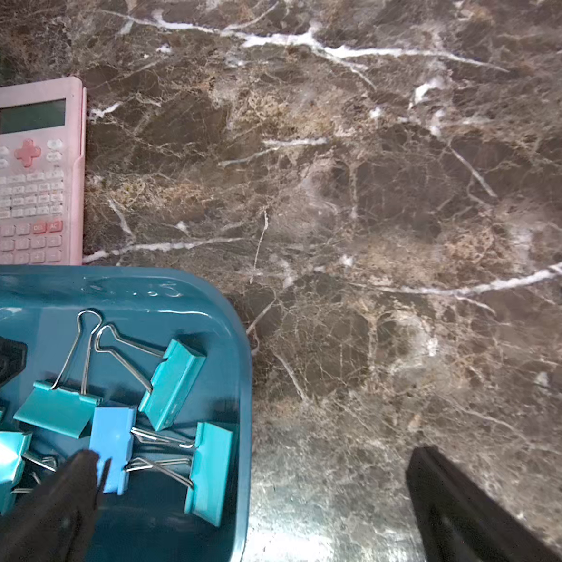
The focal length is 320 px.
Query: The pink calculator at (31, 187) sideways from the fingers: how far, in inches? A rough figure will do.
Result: 7 in to the left, approximately.
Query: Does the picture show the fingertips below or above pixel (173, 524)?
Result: The fingertips appear above pixel (173, 524) in the picture.
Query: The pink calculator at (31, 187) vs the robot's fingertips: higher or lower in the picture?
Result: In the picture, the pink calculator at (31, 187) appears higher than the robot's fingertips.
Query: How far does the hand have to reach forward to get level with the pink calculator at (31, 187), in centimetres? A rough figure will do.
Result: 19 cm ahead.
